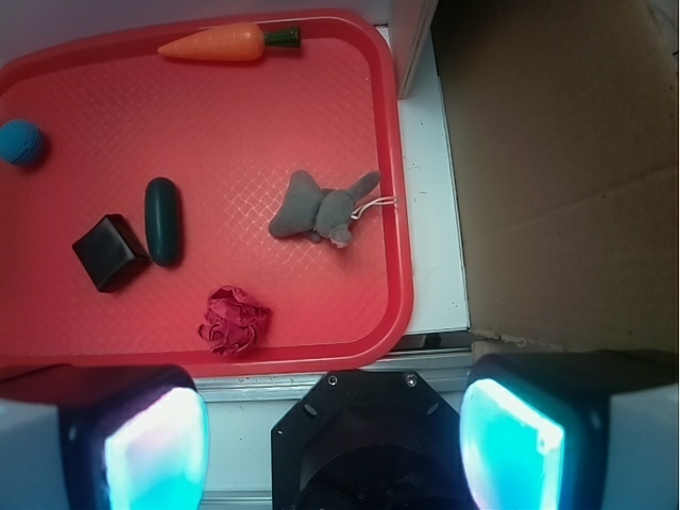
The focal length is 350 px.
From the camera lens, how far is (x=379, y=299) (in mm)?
283

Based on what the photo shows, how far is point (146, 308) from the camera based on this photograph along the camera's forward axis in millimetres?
286

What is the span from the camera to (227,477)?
0.28 m

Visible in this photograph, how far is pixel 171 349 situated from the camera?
0.926ft

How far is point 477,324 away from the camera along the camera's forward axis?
26.3 centimetres

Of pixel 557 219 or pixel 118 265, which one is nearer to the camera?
pixel 557 219

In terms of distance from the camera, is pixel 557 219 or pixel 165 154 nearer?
pixel 557 219

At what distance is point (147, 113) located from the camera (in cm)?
30.4

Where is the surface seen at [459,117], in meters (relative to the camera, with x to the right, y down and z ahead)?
(0.105, -0.109, 0.264)

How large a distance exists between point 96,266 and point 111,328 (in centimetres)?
5.5

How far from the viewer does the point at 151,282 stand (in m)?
0.29

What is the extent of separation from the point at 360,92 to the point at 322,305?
0.19 metres

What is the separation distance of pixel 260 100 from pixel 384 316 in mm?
213

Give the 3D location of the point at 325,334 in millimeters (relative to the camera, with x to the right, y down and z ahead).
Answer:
(2, 59, 282)

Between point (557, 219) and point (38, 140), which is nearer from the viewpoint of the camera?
point (557, 219)

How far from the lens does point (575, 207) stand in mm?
148

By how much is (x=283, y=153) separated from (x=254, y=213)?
57 millimetres

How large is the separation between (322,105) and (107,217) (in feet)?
0.66

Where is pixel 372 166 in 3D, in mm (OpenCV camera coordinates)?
(41, -78, 291)

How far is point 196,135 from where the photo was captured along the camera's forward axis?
0.990 feet

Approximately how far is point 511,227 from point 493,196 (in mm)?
30
